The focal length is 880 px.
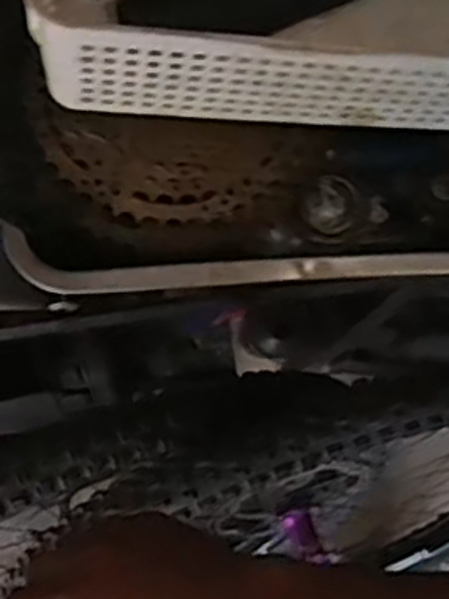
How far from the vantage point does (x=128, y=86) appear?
1.347 ft

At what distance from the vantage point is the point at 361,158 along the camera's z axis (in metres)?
0.541

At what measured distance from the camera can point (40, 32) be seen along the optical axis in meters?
0.371

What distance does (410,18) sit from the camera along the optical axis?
0.481m

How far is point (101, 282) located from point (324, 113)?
14.7 cm

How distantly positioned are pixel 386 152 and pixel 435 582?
0.240 metres

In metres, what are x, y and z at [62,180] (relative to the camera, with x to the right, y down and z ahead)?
(-0.089, -0.065, 0.473)

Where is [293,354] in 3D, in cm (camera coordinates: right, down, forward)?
(8.8, 6.9, 116.6)

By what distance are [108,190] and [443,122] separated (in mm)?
178

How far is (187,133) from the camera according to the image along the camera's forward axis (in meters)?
0.474

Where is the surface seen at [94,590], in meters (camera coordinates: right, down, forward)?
(-0.065, 0.143, 0.447)

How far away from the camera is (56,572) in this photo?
46.3cm

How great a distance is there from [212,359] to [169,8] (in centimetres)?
99.7

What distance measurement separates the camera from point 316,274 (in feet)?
1.529

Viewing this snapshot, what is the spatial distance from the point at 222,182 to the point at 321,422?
31.3 cm

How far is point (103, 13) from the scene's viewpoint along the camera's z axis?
1.499ft

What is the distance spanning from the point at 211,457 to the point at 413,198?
1.046ft

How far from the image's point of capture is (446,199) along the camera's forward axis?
51.7 centimetres
